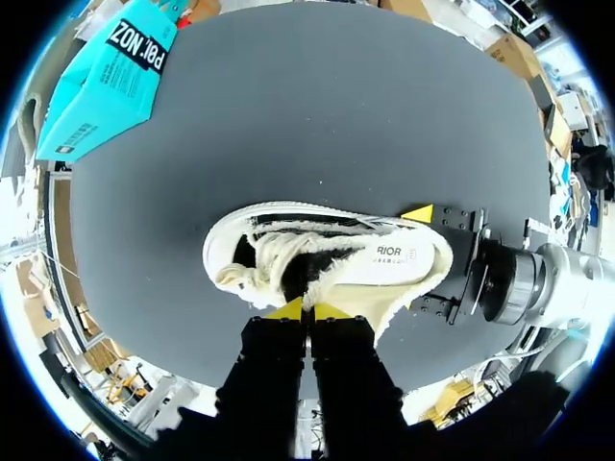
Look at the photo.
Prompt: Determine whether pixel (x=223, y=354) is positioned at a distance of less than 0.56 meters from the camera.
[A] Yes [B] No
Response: A

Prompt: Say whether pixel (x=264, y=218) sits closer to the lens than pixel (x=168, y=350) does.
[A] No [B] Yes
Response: B

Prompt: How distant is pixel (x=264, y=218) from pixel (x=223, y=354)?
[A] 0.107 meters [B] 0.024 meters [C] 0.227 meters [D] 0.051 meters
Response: C

